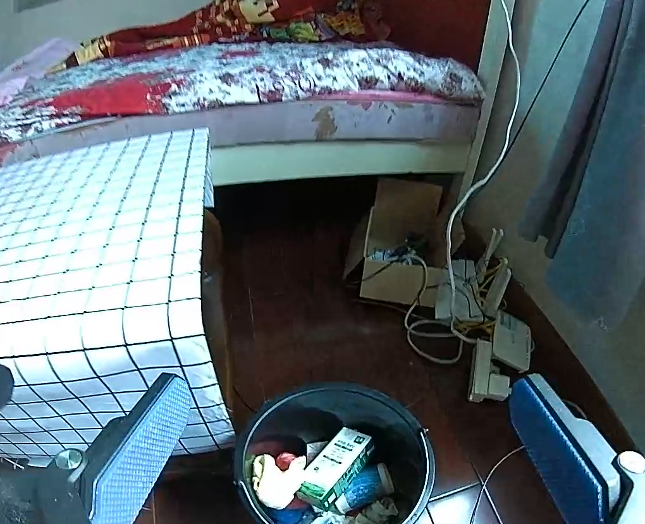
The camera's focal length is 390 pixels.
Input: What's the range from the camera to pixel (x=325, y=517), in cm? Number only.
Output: 47.6
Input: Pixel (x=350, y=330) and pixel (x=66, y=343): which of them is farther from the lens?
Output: pixel (x=350, y=330)
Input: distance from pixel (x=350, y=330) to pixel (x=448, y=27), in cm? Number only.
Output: 93.6
